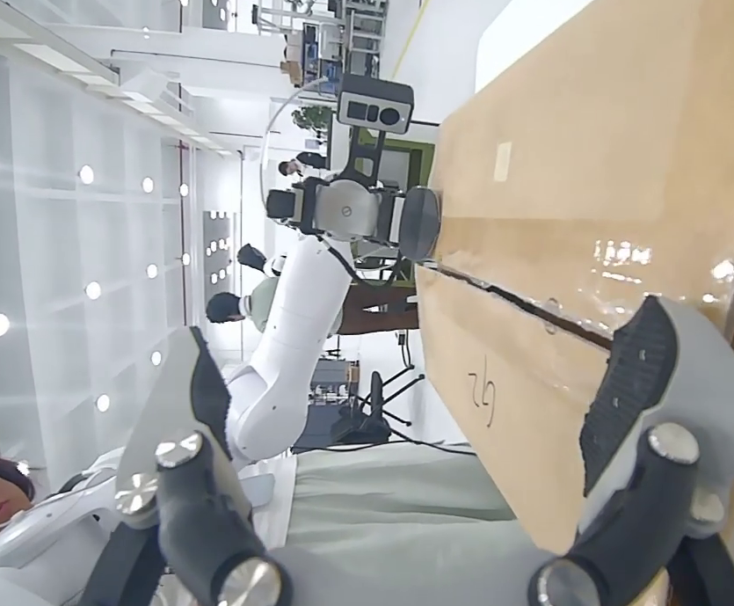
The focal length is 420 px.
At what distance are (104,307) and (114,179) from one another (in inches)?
60.40

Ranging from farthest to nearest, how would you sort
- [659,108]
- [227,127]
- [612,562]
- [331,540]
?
[227,127] → [331,540] → [659,108] → [612,562]

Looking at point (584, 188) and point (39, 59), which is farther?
point (39, 59)

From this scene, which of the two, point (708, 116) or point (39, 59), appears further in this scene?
point (39, 59)

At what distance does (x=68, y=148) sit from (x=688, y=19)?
5.805 m

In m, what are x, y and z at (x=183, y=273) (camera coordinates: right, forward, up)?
(-2.743, 6.572, 0.440)

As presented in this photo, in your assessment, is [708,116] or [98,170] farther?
[98,170]

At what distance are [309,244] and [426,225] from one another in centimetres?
17.5

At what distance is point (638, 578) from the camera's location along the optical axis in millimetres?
56

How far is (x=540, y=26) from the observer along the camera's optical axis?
47.2 cm

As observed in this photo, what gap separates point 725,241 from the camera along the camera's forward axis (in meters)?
0.091

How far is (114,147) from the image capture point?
5.333 metres

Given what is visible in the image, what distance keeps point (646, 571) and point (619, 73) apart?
5.93 inches

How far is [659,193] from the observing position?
112 millimetres

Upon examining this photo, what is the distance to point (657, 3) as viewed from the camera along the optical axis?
4.60 inches

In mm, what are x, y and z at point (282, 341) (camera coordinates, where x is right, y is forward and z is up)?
(-107, 532, -47)

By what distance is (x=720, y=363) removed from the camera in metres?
0.072

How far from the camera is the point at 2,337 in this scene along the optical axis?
4.099 metres

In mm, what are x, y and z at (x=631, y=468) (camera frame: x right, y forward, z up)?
(46, 67, -29)

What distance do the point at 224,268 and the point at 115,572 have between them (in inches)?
270.90

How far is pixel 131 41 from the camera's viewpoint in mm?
4681

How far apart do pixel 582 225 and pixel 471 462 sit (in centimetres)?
73.2

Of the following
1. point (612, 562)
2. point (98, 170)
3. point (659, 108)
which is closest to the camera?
point (612, 562)
